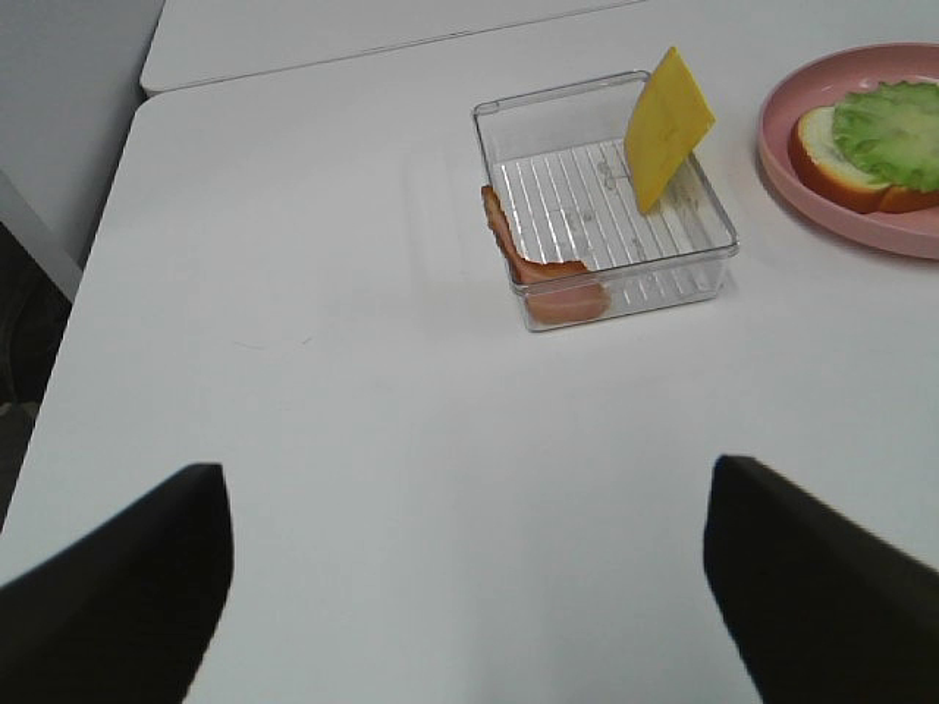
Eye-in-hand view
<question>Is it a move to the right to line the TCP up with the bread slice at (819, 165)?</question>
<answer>yes</answer>
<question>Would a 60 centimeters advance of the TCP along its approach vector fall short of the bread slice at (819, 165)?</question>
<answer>no</answer>
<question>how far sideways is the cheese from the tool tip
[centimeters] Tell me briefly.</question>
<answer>Roughly 14.0 centimeters right.</answer>
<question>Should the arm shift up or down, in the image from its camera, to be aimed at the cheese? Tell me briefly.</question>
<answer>Up, in its own frame.</answer>
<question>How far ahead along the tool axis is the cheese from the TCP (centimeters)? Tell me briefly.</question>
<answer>Around 39.5 centimeters to go.</answer>
